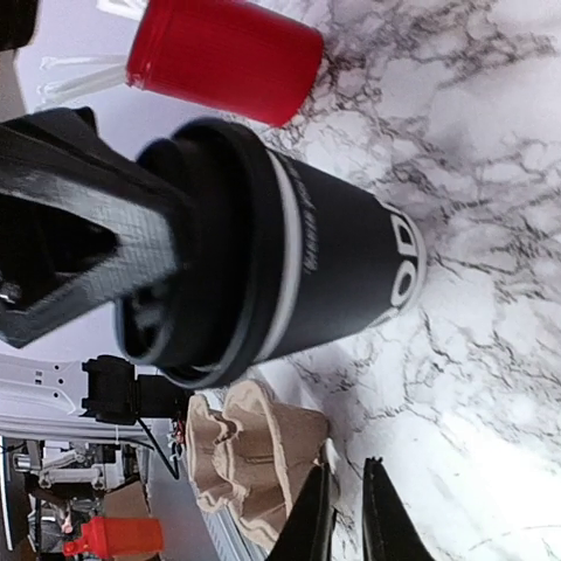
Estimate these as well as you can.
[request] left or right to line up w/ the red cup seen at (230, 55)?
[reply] Left
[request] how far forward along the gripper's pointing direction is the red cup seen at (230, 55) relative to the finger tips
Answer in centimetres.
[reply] About 26.7 centimetres
